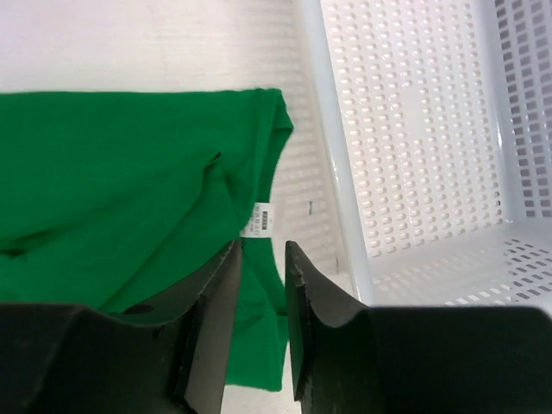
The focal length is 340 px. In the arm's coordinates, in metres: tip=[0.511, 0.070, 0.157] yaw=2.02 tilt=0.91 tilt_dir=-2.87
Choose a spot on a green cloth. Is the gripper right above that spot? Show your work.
Green cloth: pixel (125, 187)
Where the gripper would land: (233, 231)
Offset right in the image ≈ -0.086 m
Offset up in the image ≈ 0.035 m
Image right, in the arm's axes = (cos(yaw), sin(yaw)) = (cos(2.02), sin(2.02)) = (-0.434, 0.901)
Image up, in the arm's axes = (-sin(yaw), cos(yaw)) = (-0.901, -0.434)
Move = offset right * image right + offset up * image up = -0.086 * (-0.434, 0.901) + 0.035 * (-0.901, -0.434) = (0.006, -0.093) m
Target = tip + move = (0.511, 0.070) + (0.006, -0.093) = (0.517, -0.023) m
Distance to move = sqrt(0.006^2 + (-0.093)^2) = 0.093 m
Lined up (within 0.02 m)? 0.093 >= 0.02, so no
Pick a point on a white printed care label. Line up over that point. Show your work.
White printed care label: pixel (260, 226)
Where the gripper would land: (233, 231)
Offset right in the image ≈ 0.023 m
Offset up in the image ≈ 0.003 m
Image right, in the arm's axes = (cos(yaw), sin(yaw)) = (cos(2.02), sin(2.02)) = (-0.434, 0.901)
Image up, in the arm's axes = (-sin(yaw), cos(yaw)) = (-0.901, -0.434)
Move = offset right * image right + offset up * image up = 0.023 * (-0.434, 0.901) + 0.003 * (-0.901, -0.434) = (-0.013, 0.019) m
Target = tip + move = (0.511, 0.070) + (-0.013, 0.019) = (0.498, 0.089) m
Distance to move = sqrt((-0.013)^2 + 0.019^2) = 0.023 m
Lined up already (within 0.02 m)? 0.023 >= 0.02, so no
